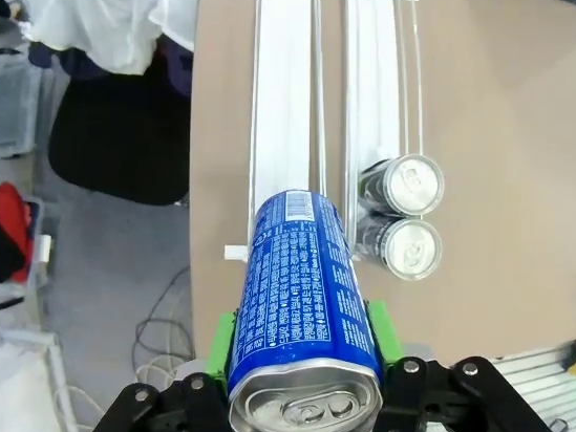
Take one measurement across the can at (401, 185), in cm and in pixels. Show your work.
Actual size ~ 5.1 cm
Edges: (401, 157), (401, 215)
Size in the image = 215 - 157 = 58 px
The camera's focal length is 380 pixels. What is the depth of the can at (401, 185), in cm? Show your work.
Depth = focal length * actual size / size in the image = 380 * 5.1 / 58 = 33.4 cm
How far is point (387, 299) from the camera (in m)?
0.474
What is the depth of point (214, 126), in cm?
45.9
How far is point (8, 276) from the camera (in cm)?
112.0
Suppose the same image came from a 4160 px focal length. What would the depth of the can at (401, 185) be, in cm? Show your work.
Depth = focal length * actual size / size in the image = 4160 * 5.1 / 58 = 365.8 cm
